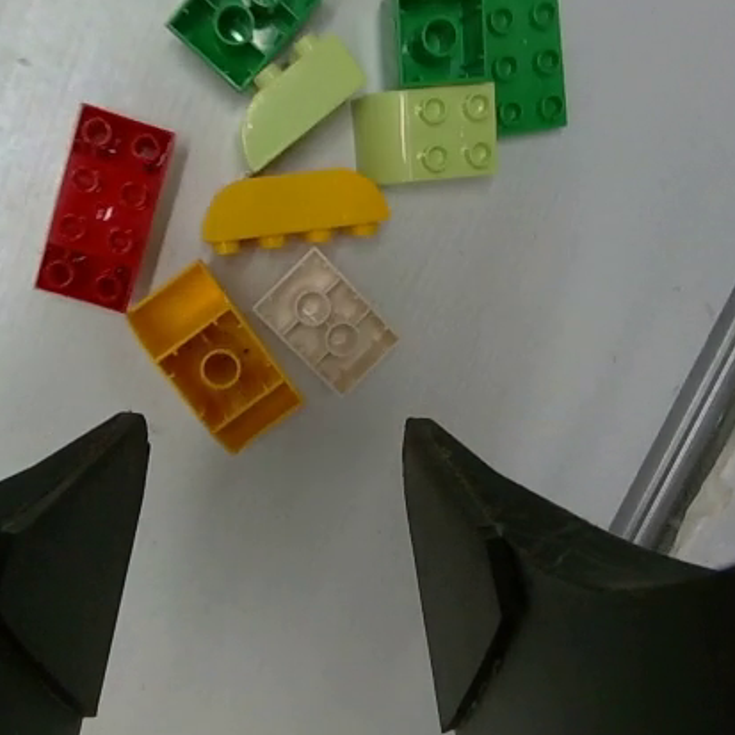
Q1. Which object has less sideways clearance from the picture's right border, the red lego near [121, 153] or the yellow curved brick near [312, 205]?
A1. The yellow curved brick.

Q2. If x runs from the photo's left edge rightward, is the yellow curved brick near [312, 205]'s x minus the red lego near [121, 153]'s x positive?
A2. Yes.

